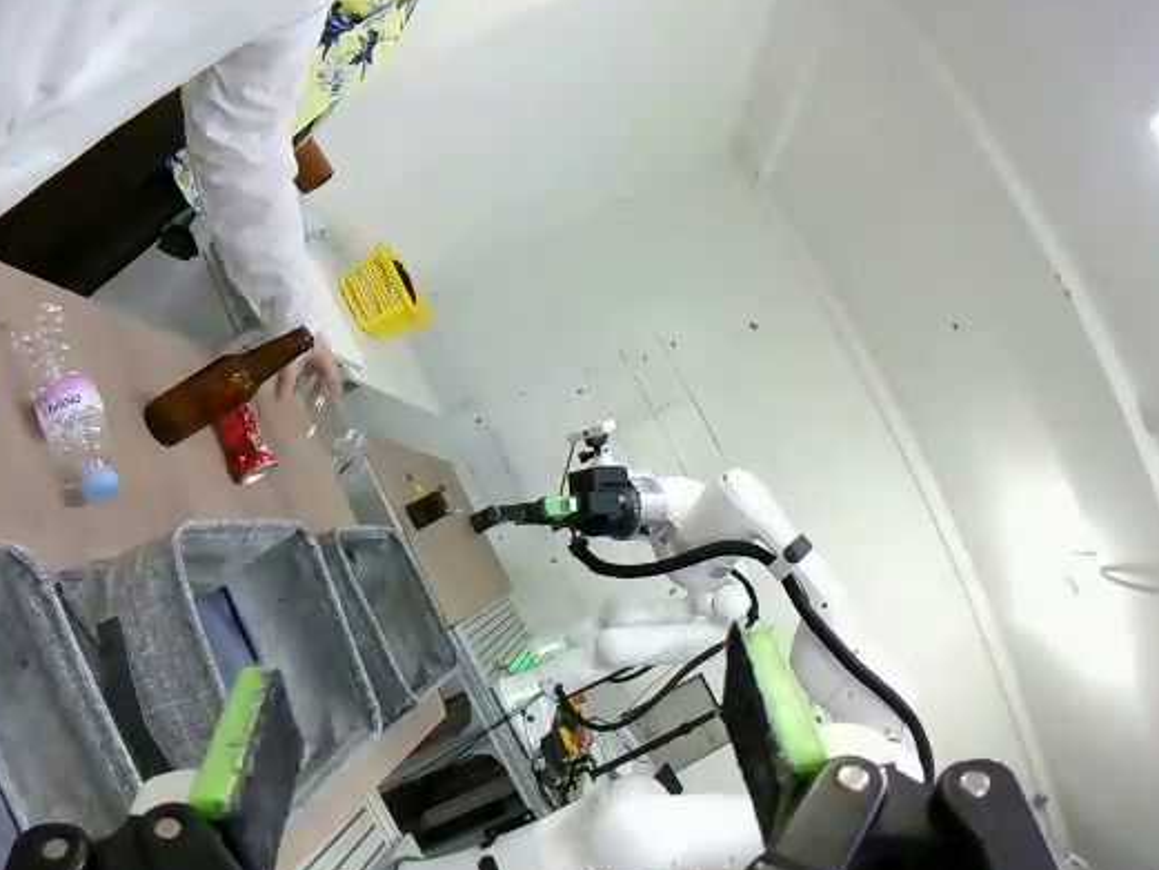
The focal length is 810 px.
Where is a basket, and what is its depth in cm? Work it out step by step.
Position in the image: (388, 305)
Edges: (360, 262), (403, 332)
Span in pixels = √((403 - 360)² + (332 - 262)²) = 82 px
Physical span ≈ 28.2 cm
Depth = focal length × physical span / span in pixels = 810 × 28.2 / 82 = 278.6 cm
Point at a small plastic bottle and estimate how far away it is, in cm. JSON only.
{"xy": [65, 394], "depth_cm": 58.8}
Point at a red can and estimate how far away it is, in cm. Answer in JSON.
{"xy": [248, 455], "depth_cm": 92.5}
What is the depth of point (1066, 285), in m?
1.703
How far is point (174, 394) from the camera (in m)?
0.789
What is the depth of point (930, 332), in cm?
249.2
